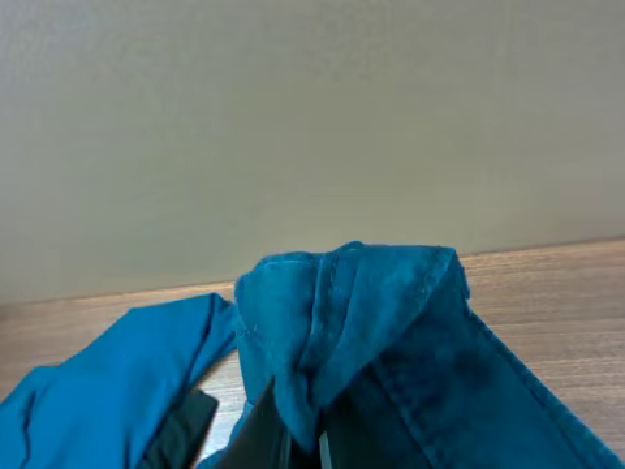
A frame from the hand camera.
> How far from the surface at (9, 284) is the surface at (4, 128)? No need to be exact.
Approximately 314 mm.
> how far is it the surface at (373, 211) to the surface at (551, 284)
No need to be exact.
Straight line: 211 mm.
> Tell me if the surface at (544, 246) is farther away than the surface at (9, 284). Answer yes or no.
No.
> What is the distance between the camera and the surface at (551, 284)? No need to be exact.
It's about 461 mm away.
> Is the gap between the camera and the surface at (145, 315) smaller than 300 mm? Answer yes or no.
No.
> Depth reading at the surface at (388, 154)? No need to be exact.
Estimated at 411 mm.
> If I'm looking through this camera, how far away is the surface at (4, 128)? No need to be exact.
About 406 mm.
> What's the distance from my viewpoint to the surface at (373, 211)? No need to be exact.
Roughly 471 mm from the viewpoint.
